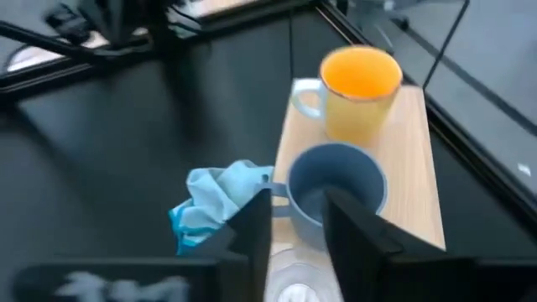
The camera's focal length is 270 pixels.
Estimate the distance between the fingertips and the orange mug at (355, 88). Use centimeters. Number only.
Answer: 26.1
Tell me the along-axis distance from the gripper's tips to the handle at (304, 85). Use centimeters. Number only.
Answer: 23.1
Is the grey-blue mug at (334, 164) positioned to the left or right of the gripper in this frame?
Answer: right
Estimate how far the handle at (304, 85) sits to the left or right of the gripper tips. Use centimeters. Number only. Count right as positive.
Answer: +3.1
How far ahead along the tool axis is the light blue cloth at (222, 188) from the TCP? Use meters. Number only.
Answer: 0.225
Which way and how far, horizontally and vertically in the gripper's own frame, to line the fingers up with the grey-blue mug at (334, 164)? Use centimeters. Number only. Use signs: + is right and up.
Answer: (+5.6, -5.5)
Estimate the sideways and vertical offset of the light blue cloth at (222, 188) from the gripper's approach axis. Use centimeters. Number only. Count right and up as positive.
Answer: (-7.3, -11.7)
